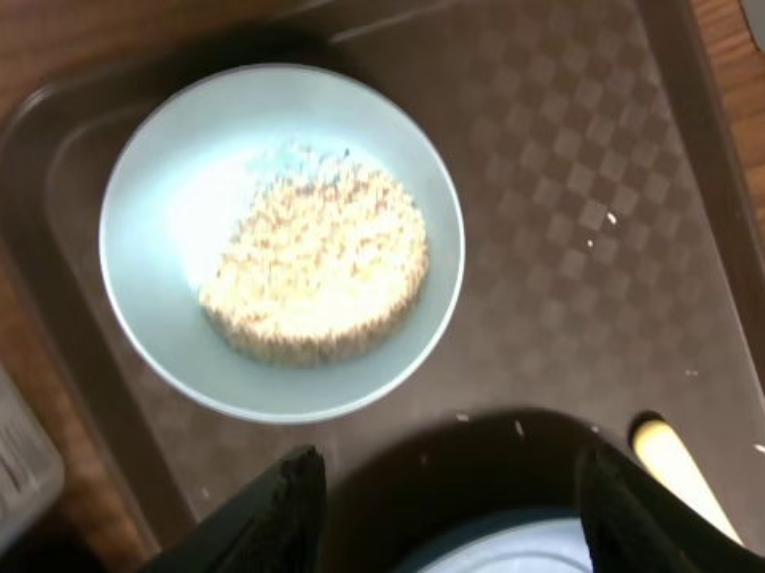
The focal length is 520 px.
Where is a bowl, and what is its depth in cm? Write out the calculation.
Location: (257, 110)
Opposite edges: (99, 243), (464, 243)
Span in the image = 464 − 99 = 365 px
Real span ≈ 12.1 cm
Distance = focal length × real span ÷ span in the image = 520 × 12.1 ÷ 365 = 17.2 cm
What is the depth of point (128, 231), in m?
0.175
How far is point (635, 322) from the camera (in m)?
0.250
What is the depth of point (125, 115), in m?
0.206
